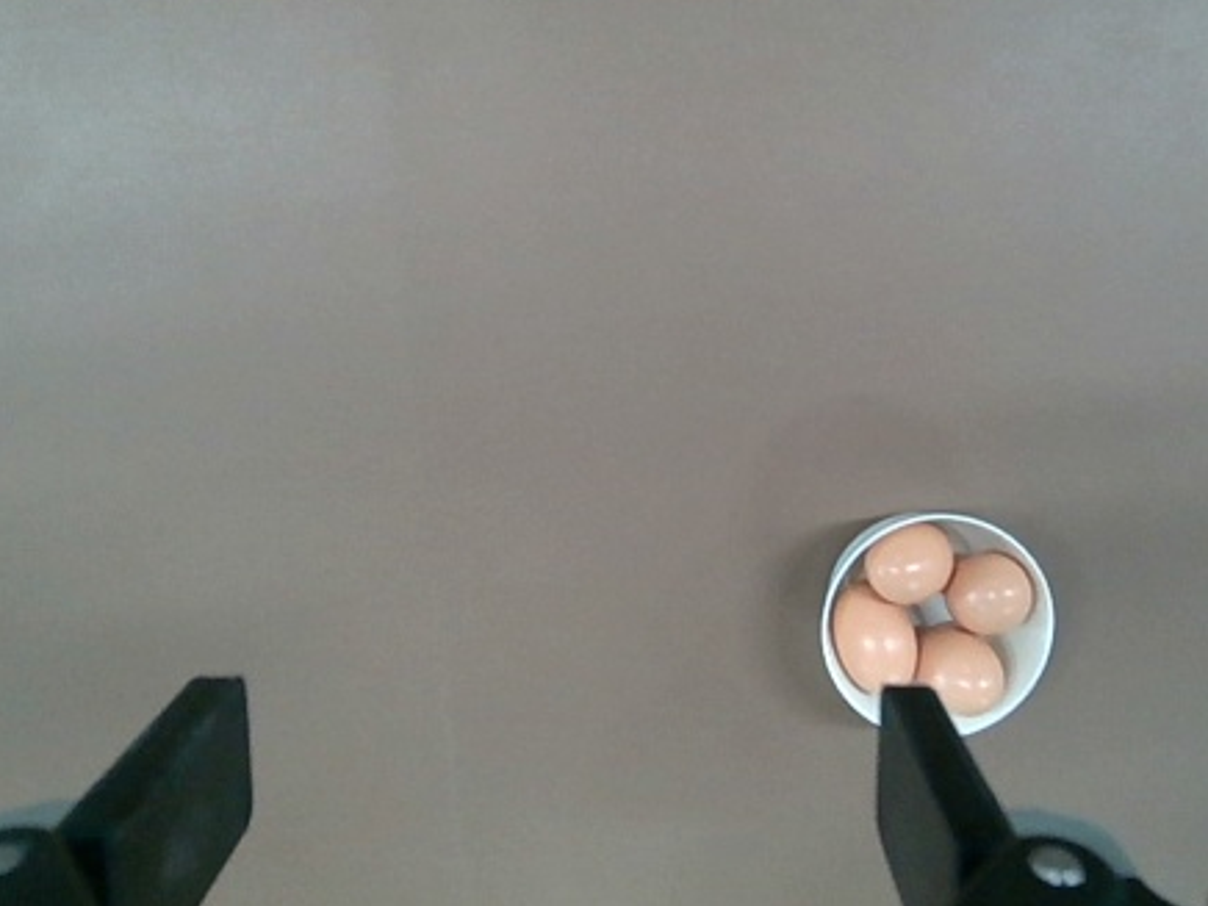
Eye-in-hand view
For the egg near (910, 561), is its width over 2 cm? Yes.
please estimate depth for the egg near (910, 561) ~53.5 cm.
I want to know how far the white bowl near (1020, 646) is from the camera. ~54.6 cm.
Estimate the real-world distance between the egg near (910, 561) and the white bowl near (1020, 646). ~7.7 cm.
